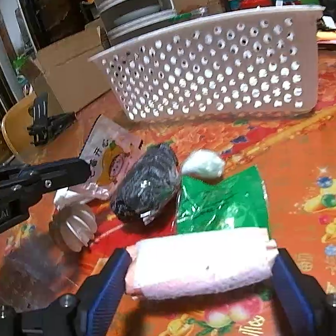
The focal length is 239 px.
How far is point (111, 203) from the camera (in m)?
0.172
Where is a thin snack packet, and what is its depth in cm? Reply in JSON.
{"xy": [109, 159], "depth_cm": 19.1}
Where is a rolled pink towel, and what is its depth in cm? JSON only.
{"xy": [199, 263], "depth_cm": 10.7}
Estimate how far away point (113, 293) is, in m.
0.089
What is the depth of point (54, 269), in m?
0.179
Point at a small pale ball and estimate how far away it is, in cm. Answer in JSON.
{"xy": [203, 165], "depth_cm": 19.0}
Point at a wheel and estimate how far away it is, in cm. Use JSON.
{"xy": [75, 227], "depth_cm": 17.1}
